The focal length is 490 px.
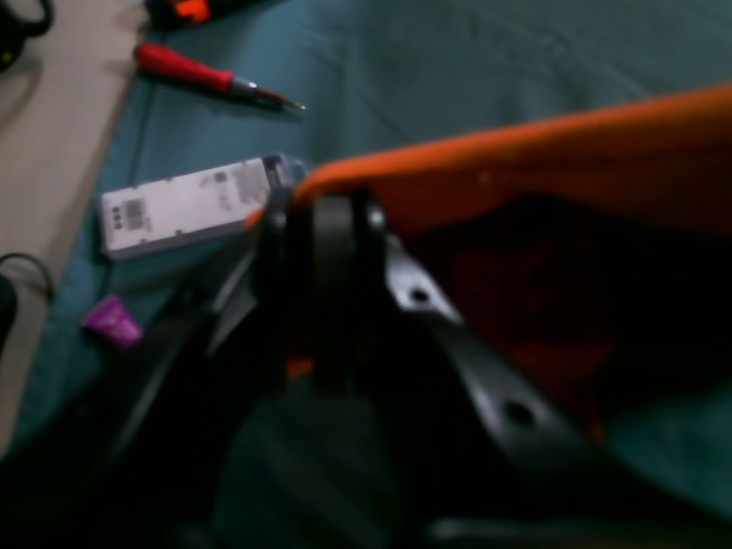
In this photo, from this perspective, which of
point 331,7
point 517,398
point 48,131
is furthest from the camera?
point 331,7

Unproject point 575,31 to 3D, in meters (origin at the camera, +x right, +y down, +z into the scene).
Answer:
(0.165, -0.193, 0.397)

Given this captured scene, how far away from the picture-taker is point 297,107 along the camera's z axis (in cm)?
35.3

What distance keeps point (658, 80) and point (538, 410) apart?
0.407 metres

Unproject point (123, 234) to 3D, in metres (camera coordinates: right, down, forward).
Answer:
(-0.151, -0.025, 0.289)

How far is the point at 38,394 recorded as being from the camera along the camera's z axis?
0.825 ft

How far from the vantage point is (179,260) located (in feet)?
0.999

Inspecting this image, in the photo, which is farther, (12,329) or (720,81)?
(720,81)

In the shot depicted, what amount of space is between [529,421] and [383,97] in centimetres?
33.5

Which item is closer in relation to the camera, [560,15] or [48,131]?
[48,131]

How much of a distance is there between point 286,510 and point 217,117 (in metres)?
0.266

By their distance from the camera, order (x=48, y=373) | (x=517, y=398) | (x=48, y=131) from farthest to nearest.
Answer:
1. (x=48, y=131)
2. (x=48, y=373)
3. (x=517, y=398)

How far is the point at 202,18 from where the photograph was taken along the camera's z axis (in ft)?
1.223

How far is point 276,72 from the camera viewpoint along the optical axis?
366mm

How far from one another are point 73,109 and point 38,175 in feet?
0.194

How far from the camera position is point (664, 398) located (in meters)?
0.294

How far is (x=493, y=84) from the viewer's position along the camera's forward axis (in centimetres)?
37.3

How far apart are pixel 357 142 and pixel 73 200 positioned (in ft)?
0.658

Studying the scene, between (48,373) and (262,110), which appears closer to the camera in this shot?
(48,373)

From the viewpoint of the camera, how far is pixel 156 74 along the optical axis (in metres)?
0.357

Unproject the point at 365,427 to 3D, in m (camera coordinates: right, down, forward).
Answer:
(-0.001, 0.086, 0.277)

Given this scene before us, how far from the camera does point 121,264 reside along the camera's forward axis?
300 millimetres

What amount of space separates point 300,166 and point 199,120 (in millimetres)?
89
